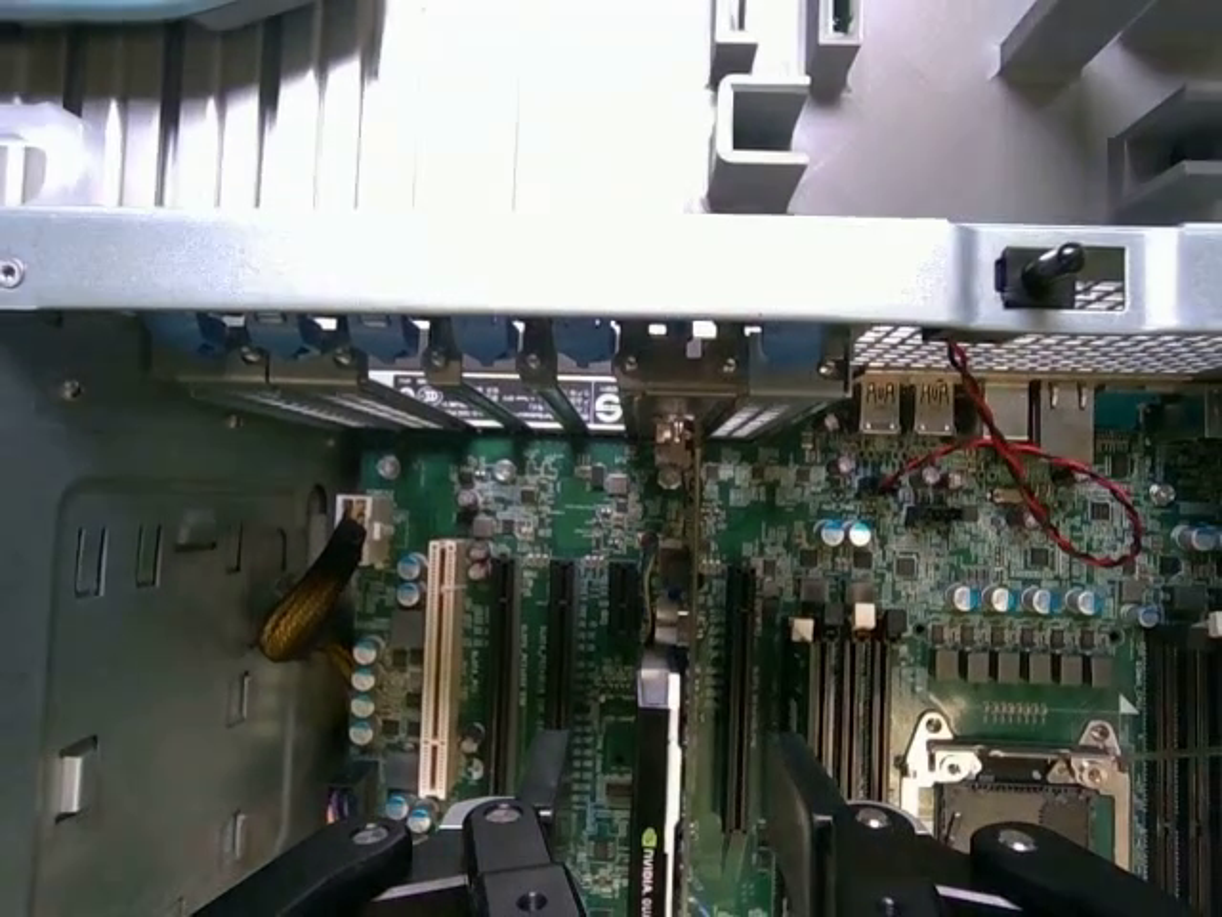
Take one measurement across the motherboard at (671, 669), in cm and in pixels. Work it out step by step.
Real size: about 28.7 cm
Edges: (353, 686), (1207, 642)
Apparent size = sqrt((1207 - 353)^2 + (686 - 642)^2) = 855 px
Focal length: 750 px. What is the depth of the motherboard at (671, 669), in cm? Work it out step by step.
Distance = focal length * real size / apparent size = 750 * 28.7 / 855 = 25.2 cm
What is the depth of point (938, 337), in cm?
13.2
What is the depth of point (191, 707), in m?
0.185
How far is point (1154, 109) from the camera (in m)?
0.260
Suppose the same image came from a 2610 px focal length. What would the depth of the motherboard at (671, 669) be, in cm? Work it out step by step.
Distance = focal length * real size / apparent size = 2610 * 28.7 / 855 = 87.6 cm
